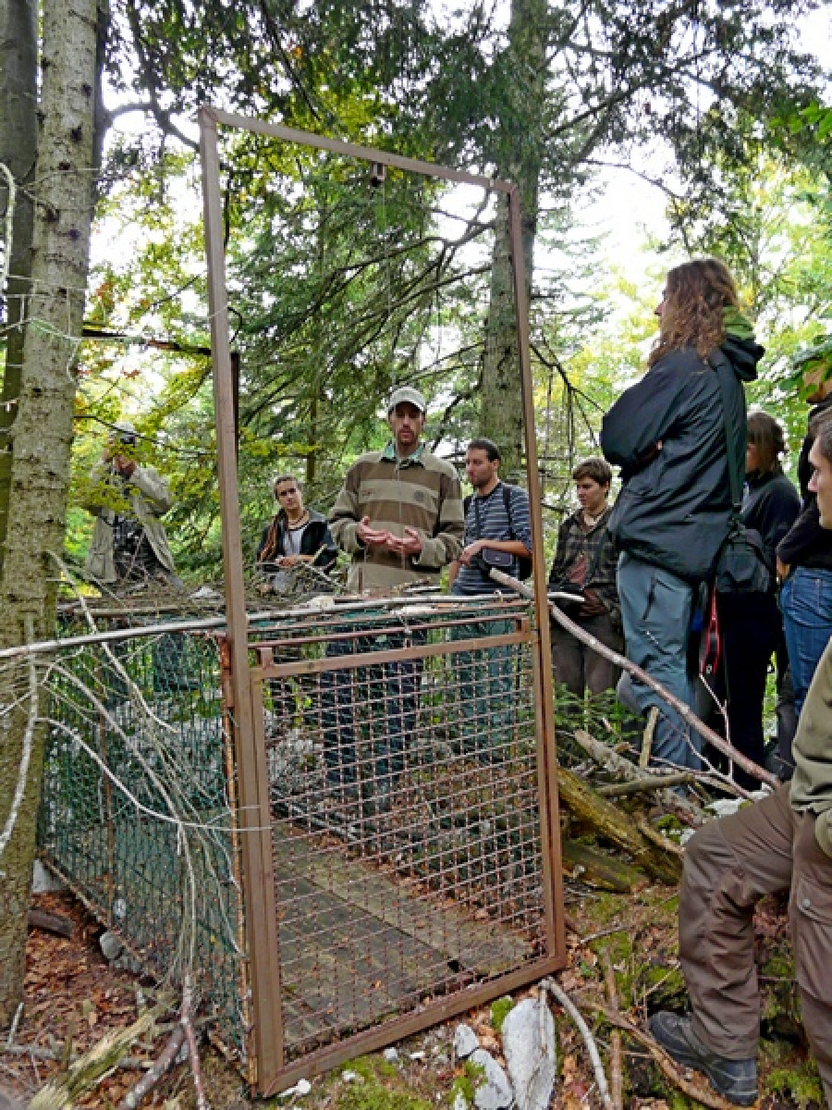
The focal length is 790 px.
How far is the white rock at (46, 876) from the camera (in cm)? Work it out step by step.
Edges: (38, 859), (38, 894)
Actual size ≈ 15.8 cm
Apparent size = 894 - 859 = 35 px
Depth = focal length * actual size / apparent size = 790 * 15.8 / 35 = 356.6 cm
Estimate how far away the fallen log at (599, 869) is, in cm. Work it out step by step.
Edges: (562, 842), (647, 883)
Actual size ≈ 38.9 cm
Apparent size = sqrt((647 - 562)^2 + (883 - 842)^2) = 94 px
Depth = focal length * actual size / apparent size = 790 * 38.9 / 94 = 326.9 cm
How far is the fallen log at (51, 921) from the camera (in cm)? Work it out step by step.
Edges: (28, 916), (74, 929)
Actual size ≈ 19.2 cm
Apparent size = sqrt((74 - 28)^2 + (929 - 916)^2) = 48 px
Depth = focal length * actual size / apparent size = 790 * 19.2 / 48 = 316.0 cm
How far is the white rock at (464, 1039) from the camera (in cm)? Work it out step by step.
Edges: (463, 1023), (463, 1059)
Actual size ≈ 11.2 cm
Apparent size = 1059 - 1023 = 36 px
Depth = focal length * actual size / apparent size = 790 * 11.2 / 36 = 245.8 cm
